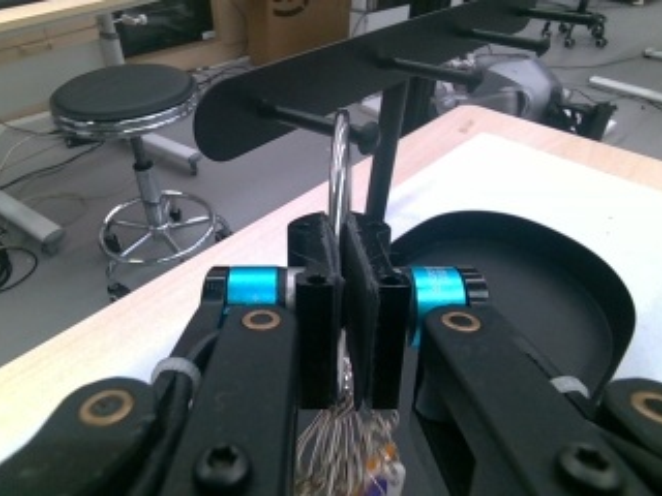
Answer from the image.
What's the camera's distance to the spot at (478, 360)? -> ~6.4cm.
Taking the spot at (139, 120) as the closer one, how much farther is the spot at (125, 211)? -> ~48.4cm.
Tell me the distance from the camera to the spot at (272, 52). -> ~226.6cm.
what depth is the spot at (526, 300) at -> ~33.5cm.
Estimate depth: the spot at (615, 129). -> ~203.8cm.
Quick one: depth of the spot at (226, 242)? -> ~39.5cm.
